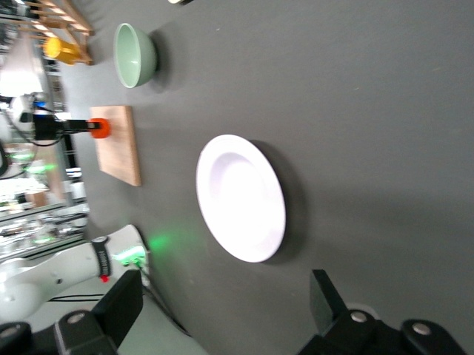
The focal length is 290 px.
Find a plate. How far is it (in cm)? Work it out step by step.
Location: (241, 200)
Edge pixels: (219, 136), (261, 261)
Size in the image = √((261 - 219)² + (261 - 136)²) = 132 px
True size ≈ 21.4 cm
Distance = focal length · true size / size in the image = 290 · 21.4 / 132 = 47.0 cm
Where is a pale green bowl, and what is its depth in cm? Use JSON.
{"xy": [137, 42], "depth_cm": 58.6}
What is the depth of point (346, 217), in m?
0.37
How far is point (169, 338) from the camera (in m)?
0.83
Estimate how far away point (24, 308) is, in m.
0.71
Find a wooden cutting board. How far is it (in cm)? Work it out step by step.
Location: (117, 157)
Edge pixels: (110, 106), (120, 179)
Size in the image = √((120 - 110)² + (179 - 106)²) = 74 px
True size ≈ 23.9 cm
Distance = focal length · true size / size in the image = 290 · 23.9 / 74 = 93.7 cm
